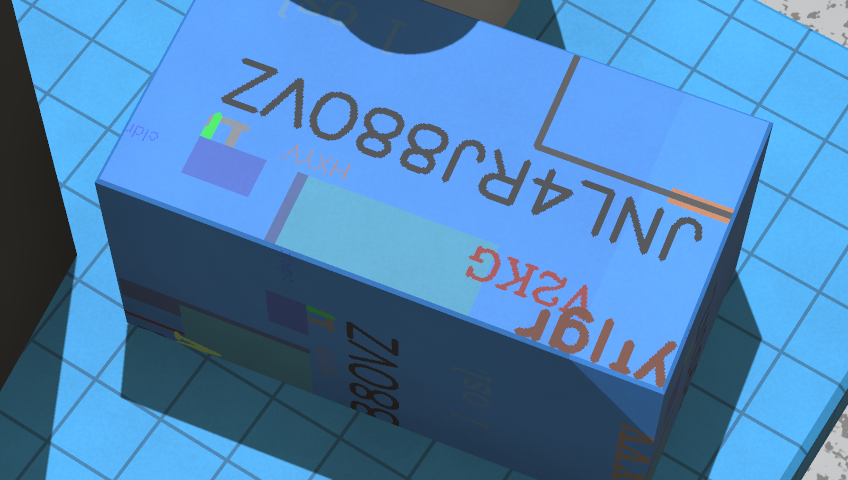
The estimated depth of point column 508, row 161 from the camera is 52 centimeters.
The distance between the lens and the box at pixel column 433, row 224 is 52 centimeters.
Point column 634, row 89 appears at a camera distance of 53 centimeters.
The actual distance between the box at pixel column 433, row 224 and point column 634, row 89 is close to 5 centimeters.
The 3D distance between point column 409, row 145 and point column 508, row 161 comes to 2 centimeters.
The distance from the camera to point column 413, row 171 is 52 centimeters.
